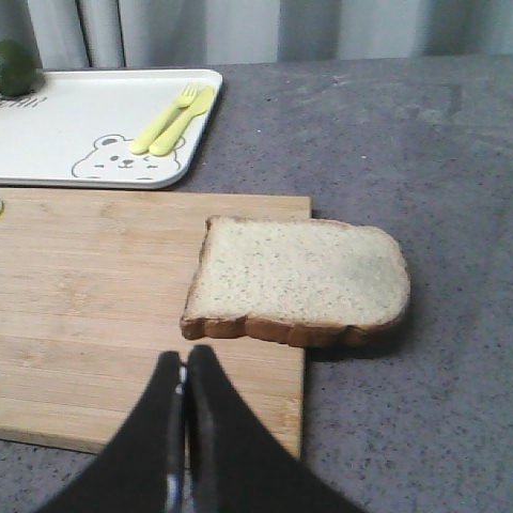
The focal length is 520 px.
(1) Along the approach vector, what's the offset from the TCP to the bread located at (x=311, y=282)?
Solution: It's 20.9 centimetres.
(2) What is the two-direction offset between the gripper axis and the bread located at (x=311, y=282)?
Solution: You'd move 7.8 centimetres right and 7.0 centimetres down.
